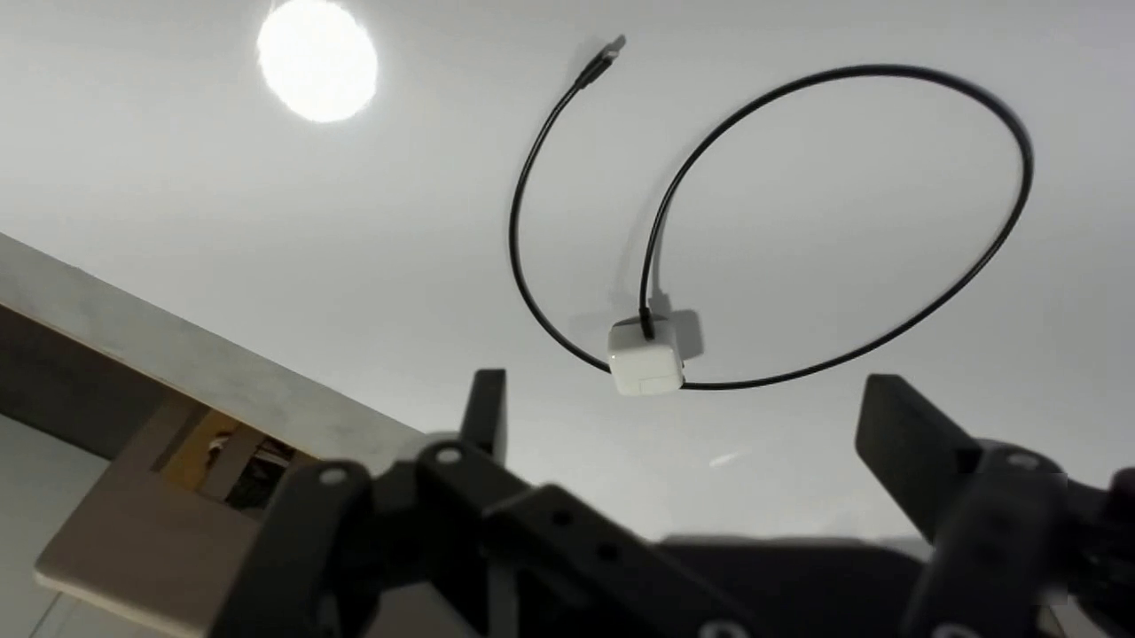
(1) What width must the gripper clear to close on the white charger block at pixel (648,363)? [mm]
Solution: 46 mm
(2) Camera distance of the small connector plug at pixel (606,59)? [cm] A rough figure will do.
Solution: 32 cm
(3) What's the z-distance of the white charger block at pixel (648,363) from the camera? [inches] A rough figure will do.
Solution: 17 in
